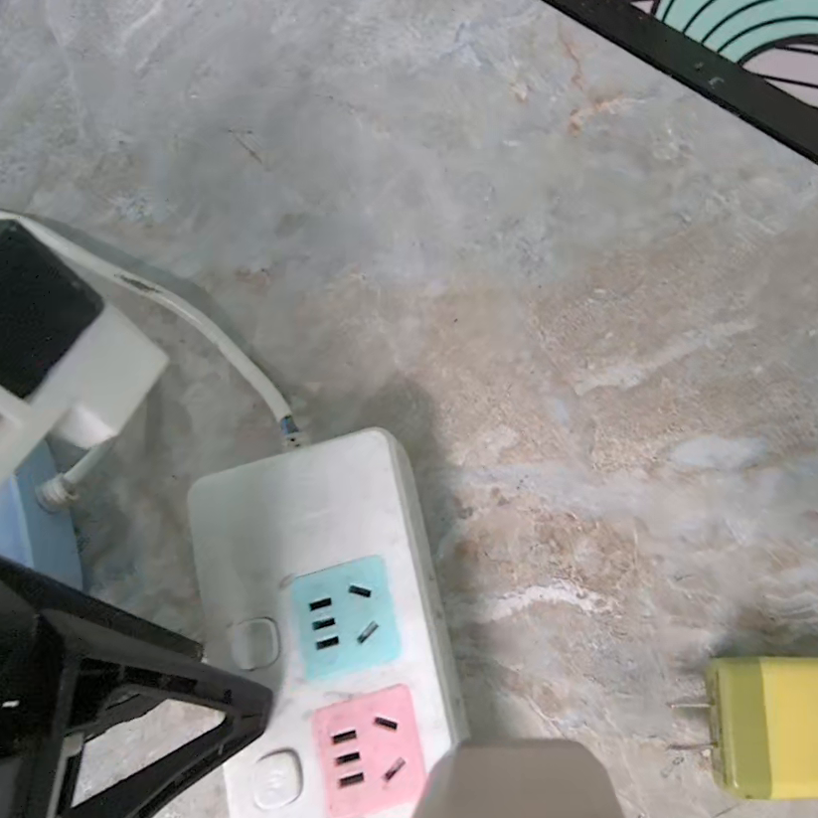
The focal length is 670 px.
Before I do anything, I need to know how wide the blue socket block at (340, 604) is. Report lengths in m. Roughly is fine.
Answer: 0.03 m.
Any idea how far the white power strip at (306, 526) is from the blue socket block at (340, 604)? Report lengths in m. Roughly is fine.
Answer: 0.03 m.
